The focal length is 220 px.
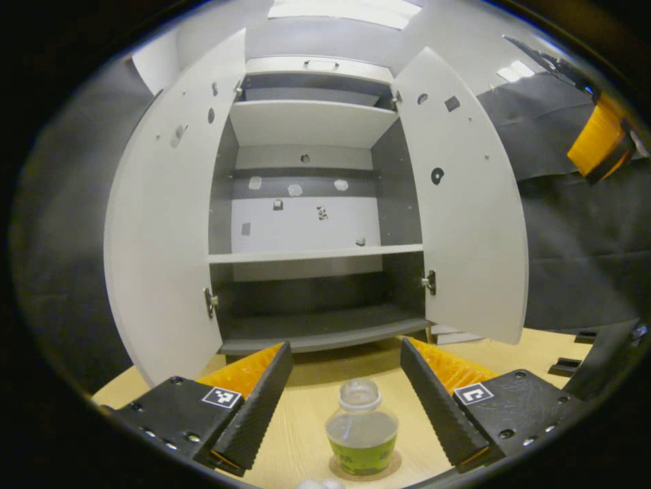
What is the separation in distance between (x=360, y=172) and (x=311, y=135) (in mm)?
227

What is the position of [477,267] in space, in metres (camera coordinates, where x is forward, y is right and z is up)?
(0.297, 0.253, -0.043)

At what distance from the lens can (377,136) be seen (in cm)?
64.3

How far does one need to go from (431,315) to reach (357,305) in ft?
0.904

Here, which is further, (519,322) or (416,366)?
(519,322)

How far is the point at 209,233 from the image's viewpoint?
1.356ft

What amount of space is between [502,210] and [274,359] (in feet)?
1.135

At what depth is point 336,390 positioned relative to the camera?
36.6cm

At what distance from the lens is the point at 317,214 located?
2.254ft

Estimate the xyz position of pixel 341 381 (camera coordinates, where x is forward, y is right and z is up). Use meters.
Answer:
(0.401, 0.027, -0.353)

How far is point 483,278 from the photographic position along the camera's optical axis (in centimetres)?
28.3

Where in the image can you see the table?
[525,349]

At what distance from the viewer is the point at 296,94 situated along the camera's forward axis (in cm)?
56.2

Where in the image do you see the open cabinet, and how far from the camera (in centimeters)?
(314, 204), 68.7 centimeters

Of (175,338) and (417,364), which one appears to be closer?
(417,364)

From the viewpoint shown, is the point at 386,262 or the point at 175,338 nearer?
the point at 175,338

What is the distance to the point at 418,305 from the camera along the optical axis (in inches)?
18.68

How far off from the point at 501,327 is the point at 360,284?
1.531ft

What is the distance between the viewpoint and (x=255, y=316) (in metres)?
0.574
